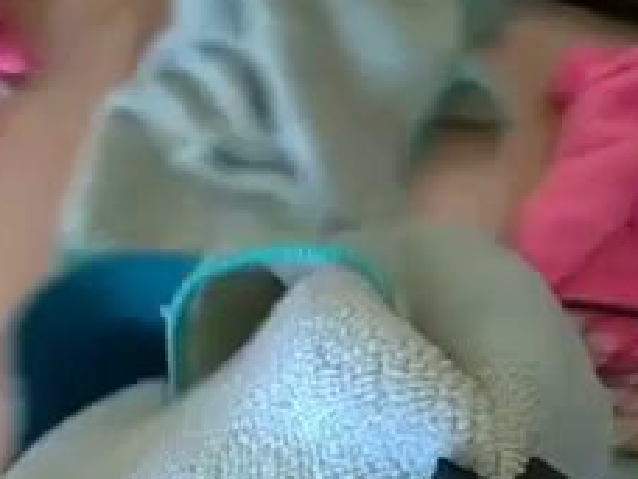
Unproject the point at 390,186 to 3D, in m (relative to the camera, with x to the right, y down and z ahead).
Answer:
(0.039, -0.027, 0.483)

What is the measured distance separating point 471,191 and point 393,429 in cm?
41.4

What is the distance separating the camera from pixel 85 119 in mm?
493

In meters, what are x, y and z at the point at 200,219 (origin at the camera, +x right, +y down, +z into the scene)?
(-0.059, -0.009, 0.472)

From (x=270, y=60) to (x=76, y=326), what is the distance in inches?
6.91

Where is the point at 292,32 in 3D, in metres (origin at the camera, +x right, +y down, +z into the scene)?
(-0.011, -0.099, 0.456)

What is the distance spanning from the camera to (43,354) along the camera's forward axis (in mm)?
338

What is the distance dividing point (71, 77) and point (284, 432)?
1.380 feet

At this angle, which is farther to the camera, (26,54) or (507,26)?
(507,26)

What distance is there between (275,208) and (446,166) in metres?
0.103

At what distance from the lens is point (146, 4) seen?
0.529 metres

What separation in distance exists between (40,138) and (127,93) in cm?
4.9

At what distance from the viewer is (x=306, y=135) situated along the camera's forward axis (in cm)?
46.3

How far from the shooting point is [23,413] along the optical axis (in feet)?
1.118

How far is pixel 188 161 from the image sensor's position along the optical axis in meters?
0.468

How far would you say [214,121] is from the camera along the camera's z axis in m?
0.470

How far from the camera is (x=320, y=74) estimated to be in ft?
1.528

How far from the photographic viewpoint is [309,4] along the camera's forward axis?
0.462 m

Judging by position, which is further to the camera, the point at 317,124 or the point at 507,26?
the point at 507,26

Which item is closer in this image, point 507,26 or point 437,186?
point 437,186

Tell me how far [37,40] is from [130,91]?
0.207 feet
